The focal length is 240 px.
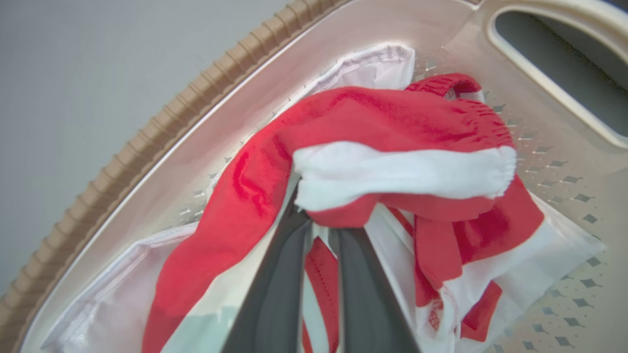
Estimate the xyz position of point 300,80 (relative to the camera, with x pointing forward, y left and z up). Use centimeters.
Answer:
(16.7, 0.9, 7.4)

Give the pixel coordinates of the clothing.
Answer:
[382, 113]

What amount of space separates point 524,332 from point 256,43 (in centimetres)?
23.8

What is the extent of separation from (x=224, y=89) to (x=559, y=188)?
0.221 m

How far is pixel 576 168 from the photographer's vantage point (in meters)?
0.139

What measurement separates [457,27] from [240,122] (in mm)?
142

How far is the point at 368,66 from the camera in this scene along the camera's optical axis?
0.171 metres

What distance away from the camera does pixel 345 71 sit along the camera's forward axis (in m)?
0.172

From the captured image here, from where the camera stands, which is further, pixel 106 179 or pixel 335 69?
pixel 335 69

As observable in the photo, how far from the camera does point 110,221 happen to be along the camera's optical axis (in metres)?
0.124

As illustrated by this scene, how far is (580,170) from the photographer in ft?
0.452

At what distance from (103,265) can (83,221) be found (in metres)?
0.033

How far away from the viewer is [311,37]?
0.147 meters

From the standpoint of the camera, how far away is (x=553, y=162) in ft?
0.487

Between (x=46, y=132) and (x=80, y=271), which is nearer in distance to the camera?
(x=80, y=271)

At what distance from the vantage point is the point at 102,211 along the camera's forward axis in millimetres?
118

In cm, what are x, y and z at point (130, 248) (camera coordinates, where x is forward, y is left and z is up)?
(13.6, 10.7, -3.6)

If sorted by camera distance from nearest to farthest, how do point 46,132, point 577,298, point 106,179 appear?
point 106,179 → point 577,298 → point 46,132
